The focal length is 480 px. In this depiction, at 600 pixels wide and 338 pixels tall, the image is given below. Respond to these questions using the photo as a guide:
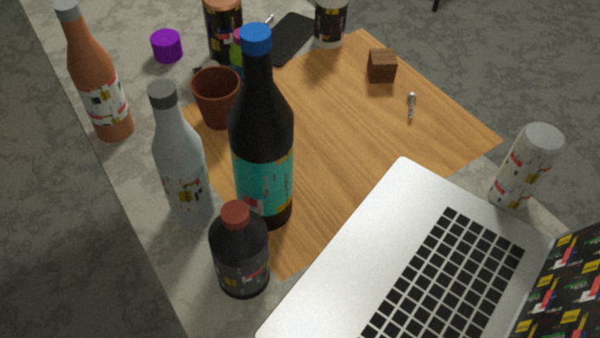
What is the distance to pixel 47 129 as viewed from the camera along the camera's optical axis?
197.8cm

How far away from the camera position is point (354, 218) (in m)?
0.66

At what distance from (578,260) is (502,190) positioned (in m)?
0.14

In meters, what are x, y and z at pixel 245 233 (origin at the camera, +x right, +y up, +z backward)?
(-0.058, -0.068, -0.513)

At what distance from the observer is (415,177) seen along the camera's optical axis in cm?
70.9

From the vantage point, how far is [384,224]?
0.66m

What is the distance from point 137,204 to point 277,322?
266 mm

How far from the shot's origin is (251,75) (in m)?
0.47

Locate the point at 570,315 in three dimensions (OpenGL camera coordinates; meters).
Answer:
(0.269, -0.146, -0.494)

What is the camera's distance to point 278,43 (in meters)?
0.90

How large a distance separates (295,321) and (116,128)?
399 mm

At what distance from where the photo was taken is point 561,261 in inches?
23.13

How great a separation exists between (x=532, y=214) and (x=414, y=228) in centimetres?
17.6

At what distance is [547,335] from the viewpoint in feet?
1.65

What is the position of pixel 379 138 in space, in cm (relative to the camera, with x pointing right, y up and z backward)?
(12.6, 4.9, -77.0)

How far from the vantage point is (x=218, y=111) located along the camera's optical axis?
28.69 inches
